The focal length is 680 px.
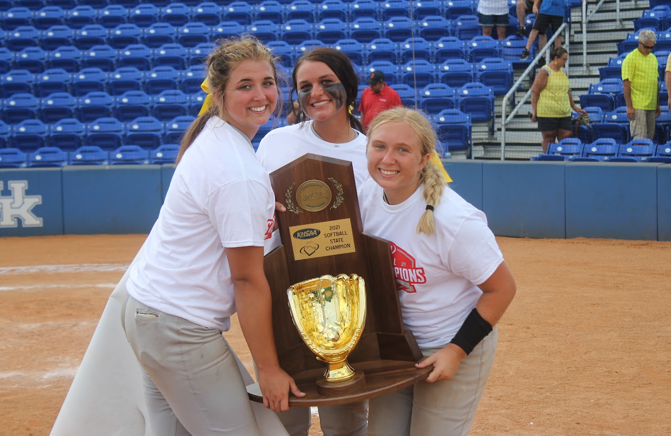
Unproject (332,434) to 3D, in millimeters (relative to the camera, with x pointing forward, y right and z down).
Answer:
(2943, -15, 932)

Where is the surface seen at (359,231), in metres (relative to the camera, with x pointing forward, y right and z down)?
(2.39, 0.08, 0.05)

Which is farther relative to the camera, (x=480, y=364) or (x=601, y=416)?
(x=601, y=416)

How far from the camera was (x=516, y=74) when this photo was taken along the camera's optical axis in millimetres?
12711

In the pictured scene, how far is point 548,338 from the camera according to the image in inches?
203

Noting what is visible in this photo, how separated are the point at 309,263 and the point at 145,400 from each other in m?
0.80

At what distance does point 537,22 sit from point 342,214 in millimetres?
10741

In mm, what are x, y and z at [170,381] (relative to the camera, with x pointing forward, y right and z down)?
(2156, -523, 517)

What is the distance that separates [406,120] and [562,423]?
2.22 m

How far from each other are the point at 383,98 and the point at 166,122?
4.79 metres

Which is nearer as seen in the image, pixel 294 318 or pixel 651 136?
pixel 294 318

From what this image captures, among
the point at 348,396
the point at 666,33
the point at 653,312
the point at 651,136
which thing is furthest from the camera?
the point at 666,33

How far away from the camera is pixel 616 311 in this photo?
5.77 meters

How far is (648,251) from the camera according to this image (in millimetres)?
8039

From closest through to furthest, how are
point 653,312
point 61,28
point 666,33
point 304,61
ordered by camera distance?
point 304,61 → point 653,312 → point 666,33 → point 61,28

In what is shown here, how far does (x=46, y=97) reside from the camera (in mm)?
13383

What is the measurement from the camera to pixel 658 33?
1166 centimetres

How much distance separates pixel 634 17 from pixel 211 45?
27.3ft

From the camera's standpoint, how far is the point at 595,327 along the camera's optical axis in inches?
212

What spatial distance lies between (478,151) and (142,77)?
708cm

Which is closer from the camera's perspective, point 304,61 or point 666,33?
point 304,61

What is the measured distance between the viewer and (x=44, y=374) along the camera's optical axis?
4719 mm

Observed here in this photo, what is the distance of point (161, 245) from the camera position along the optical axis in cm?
220
